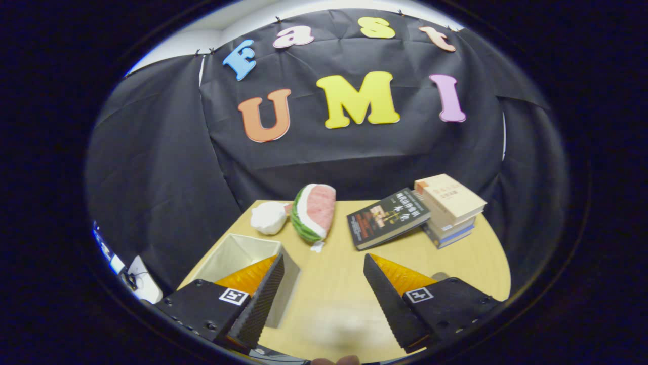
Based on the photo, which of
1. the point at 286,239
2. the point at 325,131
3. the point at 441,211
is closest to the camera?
the point at 441,211

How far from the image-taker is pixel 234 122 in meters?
0.80

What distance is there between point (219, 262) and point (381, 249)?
50.1cm

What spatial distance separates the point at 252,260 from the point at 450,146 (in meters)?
1.05

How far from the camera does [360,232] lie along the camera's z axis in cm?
51.1

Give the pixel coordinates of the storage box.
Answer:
(243, 258)

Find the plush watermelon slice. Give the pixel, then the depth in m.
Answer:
(315, 213), 0.537 m

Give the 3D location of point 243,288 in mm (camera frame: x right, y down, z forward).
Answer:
(-57, 80, 76)

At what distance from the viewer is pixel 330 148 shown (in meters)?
0.78

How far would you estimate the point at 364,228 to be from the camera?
51.4 centimetres

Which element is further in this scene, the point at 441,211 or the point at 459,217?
the point at 441,211

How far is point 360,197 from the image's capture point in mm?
862

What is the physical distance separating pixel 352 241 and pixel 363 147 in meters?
0.49

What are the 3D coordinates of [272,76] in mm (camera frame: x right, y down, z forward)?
(-307, -672, 650)

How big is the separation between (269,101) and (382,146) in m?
0.65

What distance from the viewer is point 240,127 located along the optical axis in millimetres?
812

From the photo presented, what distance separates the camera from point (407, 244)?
46.2 centimetres

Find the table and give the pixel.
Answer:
[471, 258]

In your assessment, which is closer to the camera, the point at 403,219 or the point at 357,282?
the point at 357,282

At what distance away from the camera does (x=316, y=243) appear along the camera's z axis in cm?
54.5
